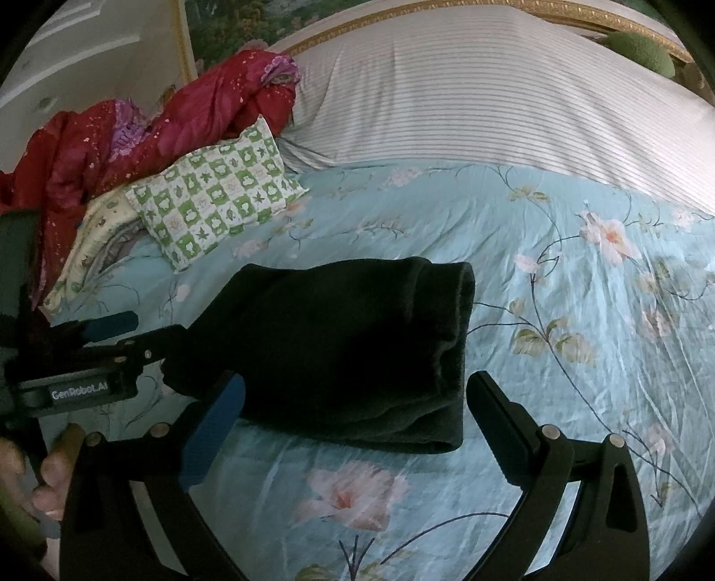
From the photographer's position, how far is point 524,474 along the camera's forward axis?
2.25 inches

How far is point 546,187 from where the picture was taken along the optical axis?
1.066 feet

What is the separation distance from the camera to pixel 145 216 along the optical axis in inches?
14.94

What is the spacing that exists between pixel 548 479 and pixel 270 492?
0.161m

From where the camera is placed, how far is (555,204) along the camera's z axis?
0.993 feet

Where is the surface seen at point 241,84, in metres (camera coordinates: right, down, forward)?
(-0.231, -0.427, 0.404)

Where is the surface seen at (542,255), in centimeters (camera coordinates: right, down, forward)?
(20.9, -4.3, 25.4)

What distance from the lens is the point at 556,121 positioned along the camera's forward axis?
0.985ft

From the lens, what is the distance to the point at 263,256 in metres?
0.385

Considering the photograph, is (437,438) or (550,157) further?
(550,157)

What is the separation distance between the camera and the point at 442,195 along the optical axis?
15.24 inches

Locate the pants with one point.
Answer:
(349, 339)

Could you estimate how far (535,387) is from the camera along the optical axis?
0.157 m

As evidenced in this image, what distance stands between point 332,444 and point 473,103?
0.519 metres

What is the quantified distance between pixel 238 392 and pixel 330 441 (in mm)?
90

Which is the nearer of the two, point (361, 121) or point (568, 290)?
point (568, 290)

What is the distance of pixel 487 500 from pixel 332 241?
348 millimetres

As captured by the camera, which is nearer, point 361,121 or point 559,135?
point 559,135
